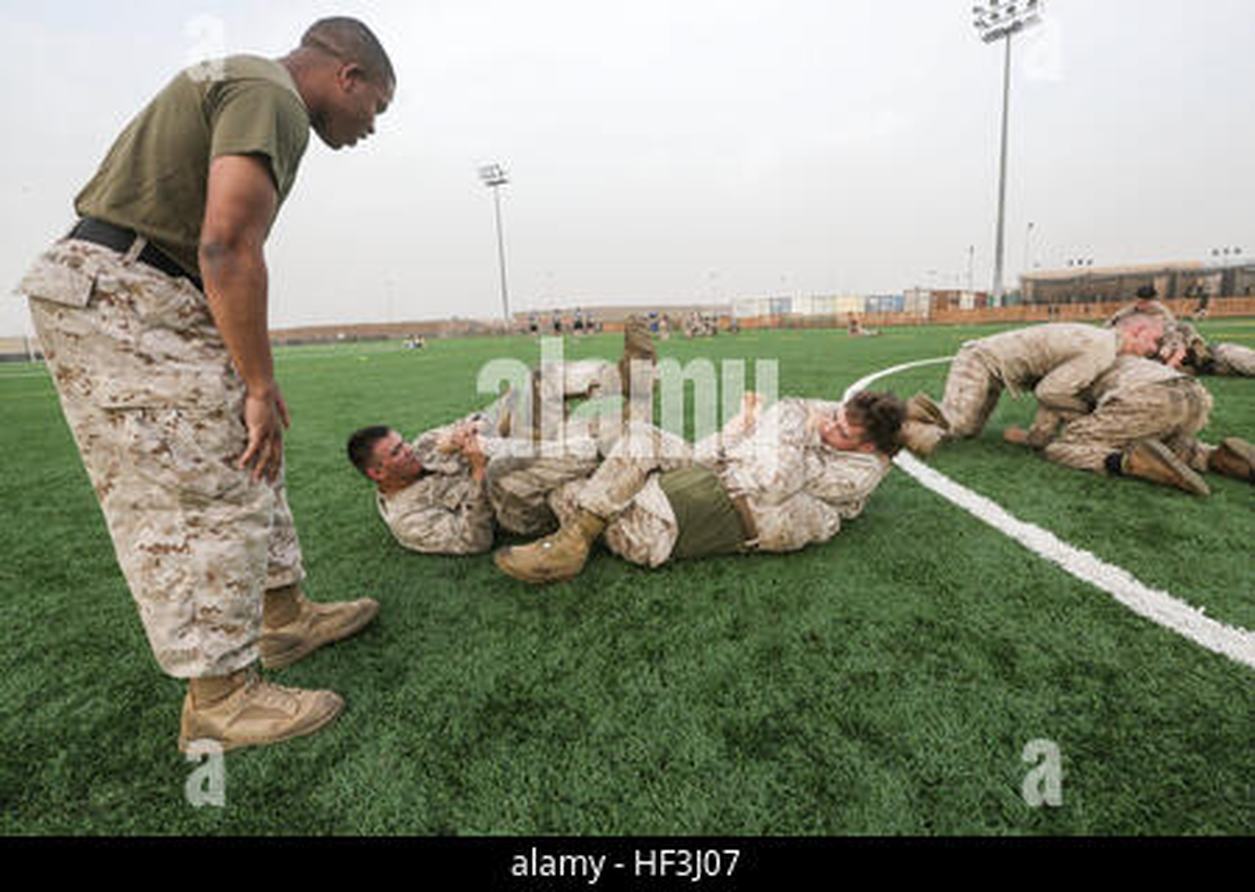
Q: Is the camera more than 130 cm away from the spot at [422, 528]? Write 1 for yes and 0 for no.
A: 1
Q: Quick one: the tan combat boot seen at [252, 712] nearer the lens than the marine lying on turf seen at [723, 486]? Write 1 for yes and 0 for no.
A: 1
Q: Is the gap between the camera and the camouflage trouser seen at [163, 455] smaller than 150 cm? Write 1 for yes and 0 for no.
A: 1
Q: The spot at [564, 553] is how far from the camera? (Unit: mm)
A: Depth: 1764 mm.
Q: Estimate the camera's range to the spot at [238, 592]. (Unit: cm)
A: It's 118.4 cm away.
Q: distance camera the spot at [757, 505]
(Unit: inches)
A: 72.2 in, roughly.
